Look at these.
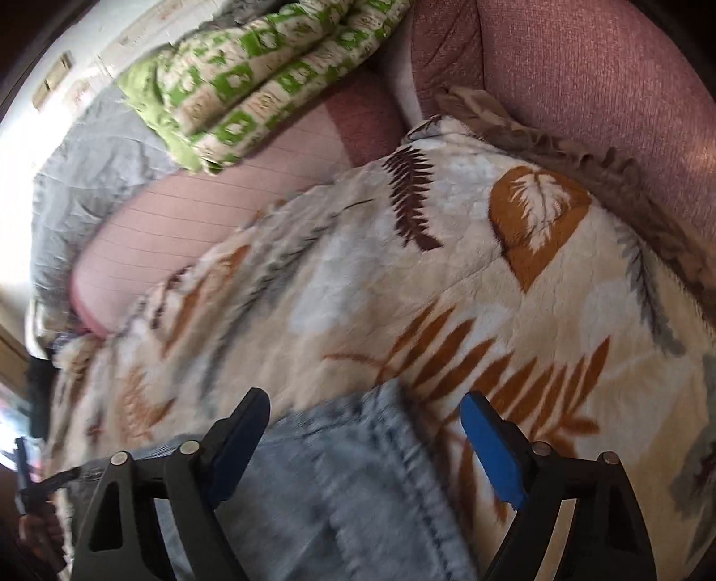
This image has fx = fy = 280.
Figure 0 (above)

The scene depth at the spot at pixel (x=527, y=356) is 6 inches.
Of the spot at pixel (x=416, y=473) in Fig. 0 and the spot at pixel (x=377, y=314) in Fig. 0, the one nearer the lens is the spot at pixel (x=416, y=473) in Fig. 0.
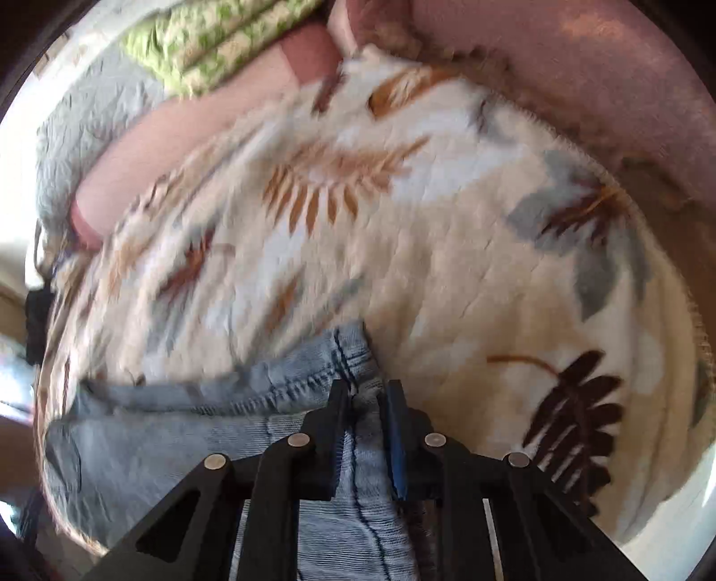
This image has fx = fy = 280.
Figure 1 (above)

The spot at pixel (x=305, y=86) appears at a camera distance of 14 inches.
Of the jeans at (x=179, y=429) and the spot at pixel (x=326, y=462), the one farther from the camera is the jeans at (x=179, y=429).
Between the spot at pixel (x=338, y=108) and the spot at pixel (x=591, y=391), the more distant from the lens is the spot at pixel (x=338, y=108).
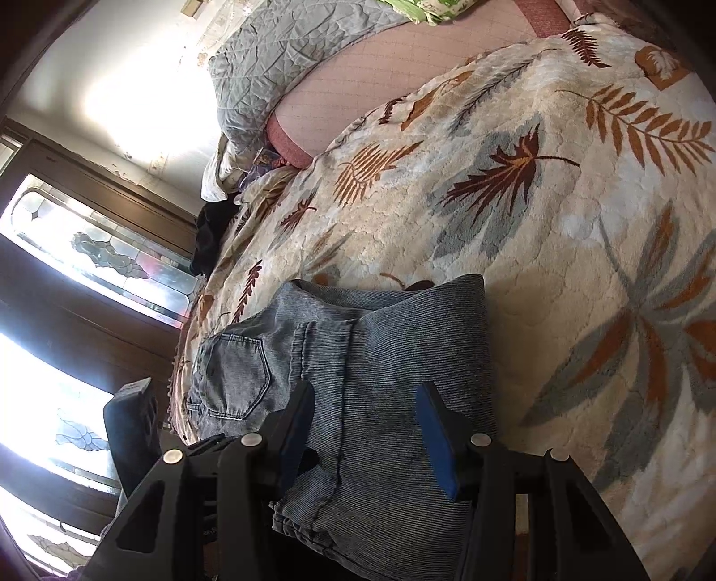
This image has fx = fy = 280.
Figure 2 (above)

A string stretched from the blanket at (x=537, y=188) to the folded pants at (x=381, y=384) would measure 7 inches.
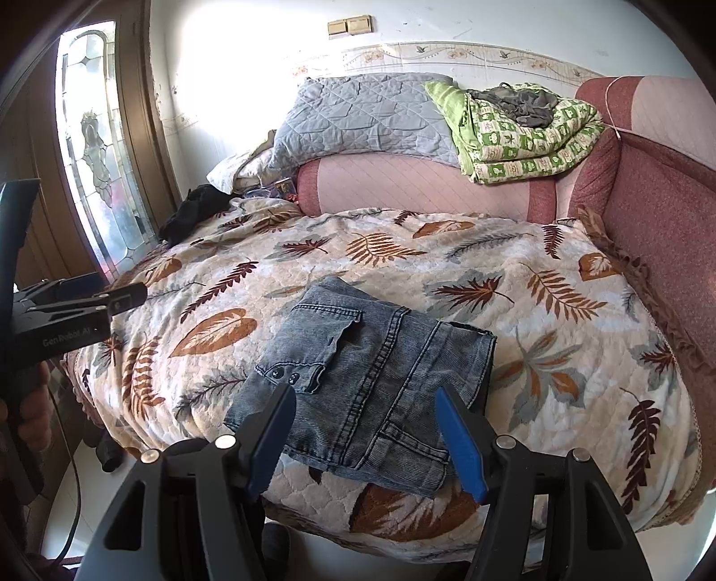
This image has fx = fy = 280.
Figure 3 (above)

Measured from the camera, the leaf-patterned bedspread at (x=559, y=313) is 14 inches away.
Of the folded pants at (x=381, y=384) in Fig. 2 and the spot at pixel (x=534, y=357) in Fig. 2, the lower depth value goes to the spot at pixel (x=534, y=357) in Fig. 2.
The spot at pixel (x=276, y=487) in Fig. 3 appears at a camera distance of 9 inches.
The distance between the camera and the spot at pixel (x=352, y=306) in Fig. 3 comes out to 13 inches.
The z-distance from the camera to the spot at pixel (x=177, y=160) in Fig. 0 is 10 inches.
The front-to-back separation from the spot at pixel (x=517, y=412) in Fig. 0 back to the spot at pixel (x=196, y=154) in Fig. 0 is 5 inches.
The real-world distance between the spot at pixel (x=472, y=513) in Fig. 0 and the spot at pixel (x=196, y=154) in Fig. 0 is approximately 16 inches.
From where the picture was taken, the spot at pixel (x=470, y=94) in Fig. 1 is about 8 inches away.
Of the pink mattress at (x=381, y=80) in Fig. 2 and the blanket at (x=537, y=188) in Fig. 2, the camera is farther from the pink mattress.
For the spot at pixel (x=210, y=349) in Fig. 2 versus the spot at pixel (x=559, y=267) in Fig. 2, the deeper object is the spot at pixel (x=210, y=349) in Fig. 2.
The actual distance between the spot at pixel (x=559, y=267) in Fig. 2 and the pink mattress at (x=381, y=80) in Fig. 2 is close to 21 inches.
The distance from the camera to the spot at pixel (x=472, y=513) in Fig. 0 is 4 inches.
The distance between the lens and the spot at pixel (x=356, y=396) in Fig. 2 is 7 inches.
